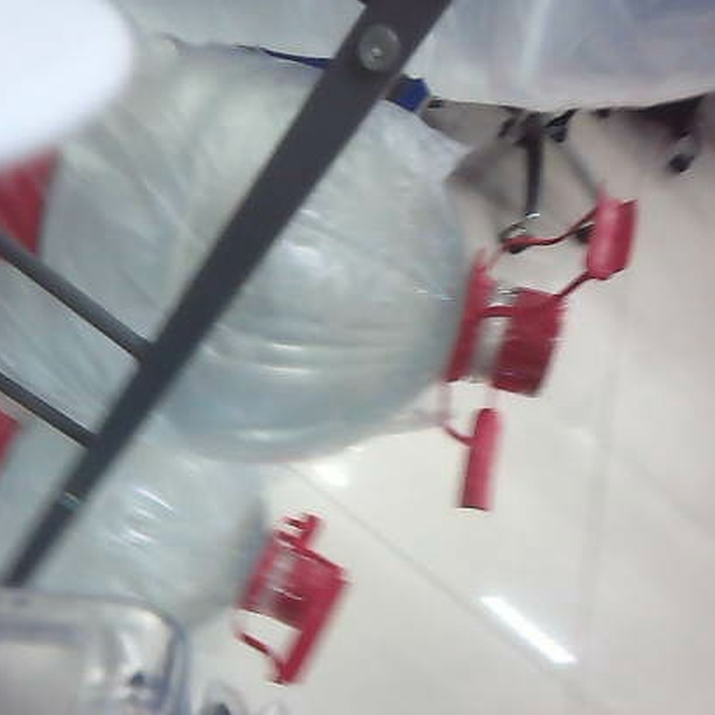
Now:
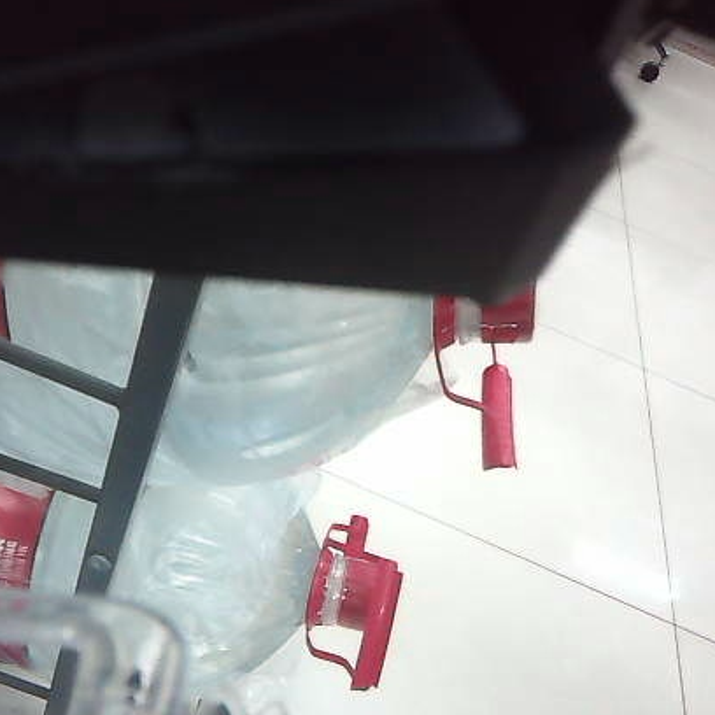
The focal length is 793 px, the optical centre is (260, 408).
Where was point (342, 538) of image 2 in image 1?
[294, 533]
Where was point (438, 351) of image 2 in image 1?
[447, 383]
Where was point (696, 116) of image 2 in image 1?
[713, 216]
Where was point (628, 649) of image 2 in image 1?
[521, 702]
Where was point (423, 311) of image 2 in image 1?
[445, 342]
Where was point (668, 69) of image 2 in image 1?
[700, 165]
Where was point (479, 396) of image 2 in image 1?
[471, 435]
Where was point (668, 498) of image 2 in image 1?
[594, 571]
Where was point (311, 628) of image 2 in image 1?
[241, 611]
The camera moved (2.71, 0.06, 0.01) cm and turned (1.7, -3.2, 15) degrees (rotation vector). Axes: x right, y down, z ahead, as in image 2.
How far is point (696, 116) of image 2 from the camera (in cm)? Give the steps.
In image 1: (713, 216)
Lens distortion: small
Corrected for the turn = (713, 216) rotated by (-1.7, 3.2, -15) degrees = (704, 116)
Disparity in x = 704 − 696 = 8 px, too small to triangulate
Depth by eye ≈ 261.2 cm
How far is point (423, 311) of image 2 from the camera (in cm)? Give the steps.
In image 1: (445, 342)
Lens distortion: small
Corrected for the turn = (445, 342) rotated by (-1.7, 3.2, -15) degrees = (471, 313)
Disparity in x = 471 − 423 = 48 px
Pixels from centre = 471 − 260 = 211 px
Depth = (focal length × move right − pixels from centre × move ahead) ÷ disparity = (793 × 2.71 − 211 × 0.01) ÷ 48 = (2149.03 − 2.11) ÷ 48 = 2146.92 ÷ 48 = 44.7 cm
